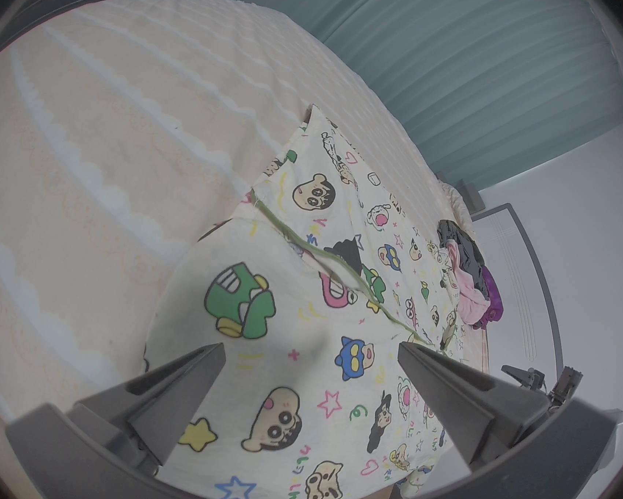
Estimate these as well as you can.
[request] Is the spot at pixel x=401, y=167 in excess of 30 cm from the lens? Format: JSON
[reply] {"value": true}
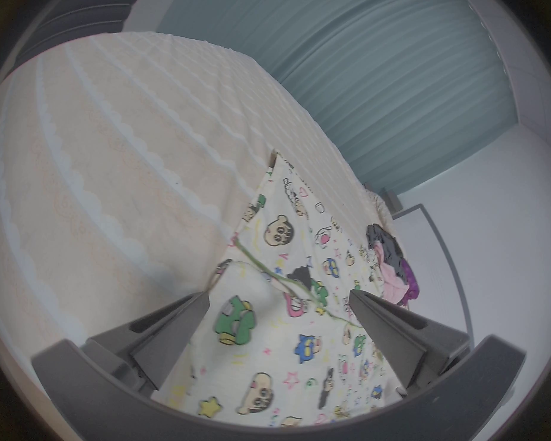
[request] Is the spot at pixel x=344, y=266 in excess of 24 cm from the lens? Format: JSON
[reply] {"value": true}
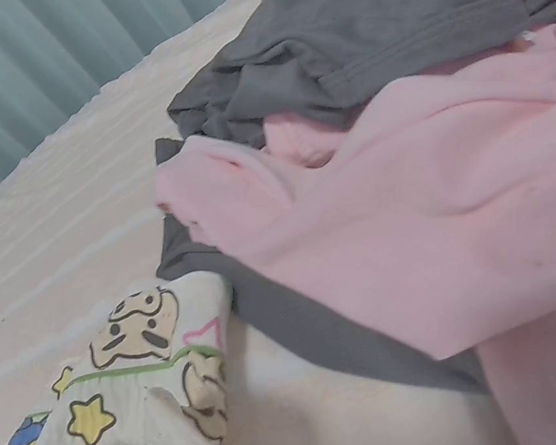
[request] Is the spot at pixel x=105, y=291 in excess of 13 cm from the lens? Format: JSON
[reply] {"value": true}
